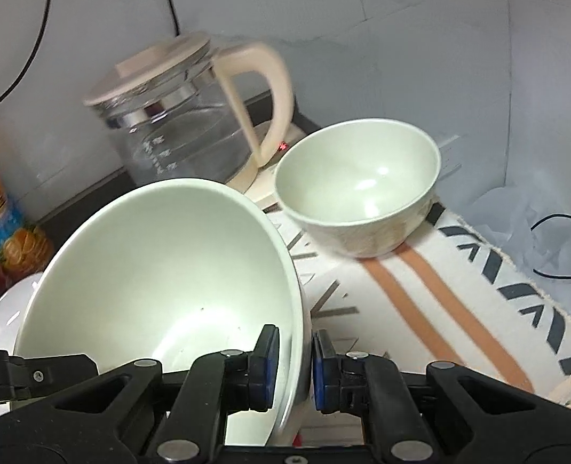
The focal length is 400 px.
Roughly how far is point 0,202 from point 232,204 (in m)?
0.433

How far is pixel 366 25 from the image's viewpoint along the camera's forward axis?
1.896 ft

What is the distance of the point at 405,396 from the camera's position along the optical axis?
7.4 centimetres

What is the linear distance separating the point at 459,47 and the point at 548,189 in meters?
0.440

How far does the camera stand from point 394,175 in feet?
1.246

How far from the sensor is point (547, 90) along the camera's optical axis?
0.694 m

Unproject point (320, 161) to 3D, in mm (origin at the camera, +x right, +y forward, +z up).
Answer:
(36, 396, 71)

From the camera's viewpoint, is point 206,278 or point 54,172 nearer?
point 206,278

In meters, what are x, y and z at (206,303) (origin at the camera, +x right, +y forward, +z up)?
(-0.040, 0.193, -0.036)

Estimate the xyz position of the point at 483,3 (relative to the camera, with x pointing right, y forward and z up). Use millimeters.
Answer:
(396, 634, 467)

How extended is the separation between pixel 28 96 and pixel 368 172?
1.463 ft

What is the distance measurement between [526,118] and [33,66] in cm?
98.8

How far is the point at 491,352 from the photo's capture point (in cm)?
25.6

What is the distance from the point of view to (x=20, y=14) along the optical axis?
35.9 centimetres

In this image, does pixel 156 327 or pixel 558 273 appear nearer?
pixel 156 327

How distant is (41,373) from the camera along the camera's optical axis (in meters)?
0.115

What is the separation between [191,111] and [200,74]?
0.037 metres

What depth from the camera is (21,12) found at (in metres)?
0.358

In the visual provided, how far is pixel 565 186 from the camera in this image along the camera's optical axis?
0.778m

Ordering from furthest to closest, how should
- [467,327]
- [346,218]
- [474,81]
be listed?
1. [474,81]
2. [346,218]
3. [467,327]

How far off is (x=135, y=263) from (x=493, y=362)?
249mm

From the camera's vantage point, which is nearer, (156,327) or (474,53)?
(156,327)

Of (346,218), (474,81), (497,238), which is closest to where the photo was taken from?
(346,218)
